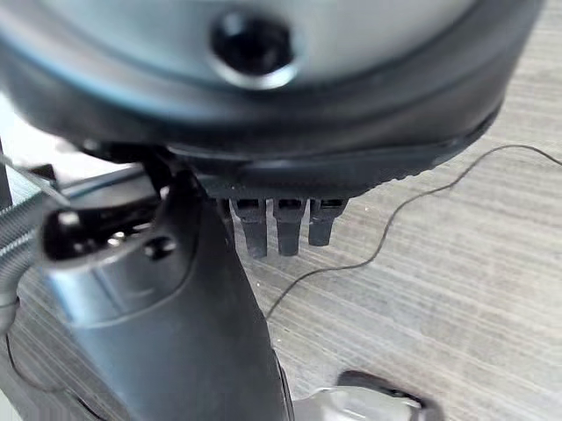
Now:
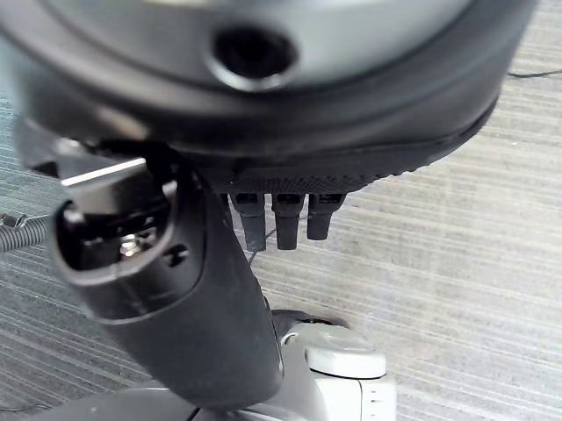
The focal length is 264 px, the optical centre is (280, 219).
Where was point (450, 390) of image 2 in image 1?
out of view
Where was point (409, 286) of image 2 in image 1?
[436, 361]
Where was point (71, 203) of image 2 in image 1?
on the gripper
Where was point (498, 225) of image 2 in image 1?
[542, 316]
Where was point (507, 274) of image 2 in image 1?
[547, 371]
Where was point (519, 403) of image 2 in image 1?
out of view
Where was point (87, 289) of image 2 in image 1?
on the gripper
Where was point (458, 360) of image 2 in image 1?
out of view
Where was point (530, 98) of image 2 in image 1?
out of view
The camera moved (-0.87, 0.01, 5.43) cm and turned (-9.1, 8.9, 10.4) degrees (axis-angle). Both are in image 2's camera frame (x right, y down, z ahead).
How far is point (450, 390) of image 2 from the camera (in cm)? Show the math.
In image 1: out of view, so can't triangulate
Estimated depth ≈ 51.6 cm
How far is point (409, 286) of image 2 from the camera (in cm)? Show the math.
In image 1: (436, 361)
Lens distortion: small
Without the rotation = (436, 361) rotated by (9.1, -8.9, -10.4) degrees = (394, 280)
Disparity in x = 394 − 409 = -15 px
Pixels from centre = 394 − 280 = 114 px
Depth = (focal length × move right − pixels from centre × move ahead) ÷ disparity = (264 × (-0.87) − 114 × 5.43) ÷ (-15) = (-229.68 − 619.02) ÷ (-15) = -848.7 ÷ (-15) = 56.6 cm
